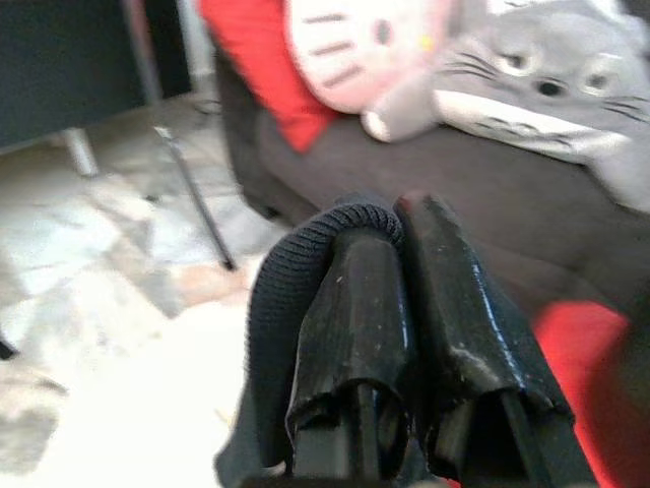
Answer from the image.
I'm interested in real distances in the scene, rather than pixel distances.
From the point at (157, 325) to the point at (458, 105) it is 80.7 cm.
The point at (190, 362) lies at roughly 90.2 cm from the camera.
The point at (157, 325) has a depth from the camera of 96.2 cm.
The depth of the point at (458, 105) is 74.7 cm.
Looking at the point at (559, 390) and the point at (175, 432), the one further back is the point at (175, 432).
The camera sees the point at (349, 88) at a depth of 76.8 cm.
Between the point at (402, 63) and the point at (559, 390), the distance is 80.2 cm.
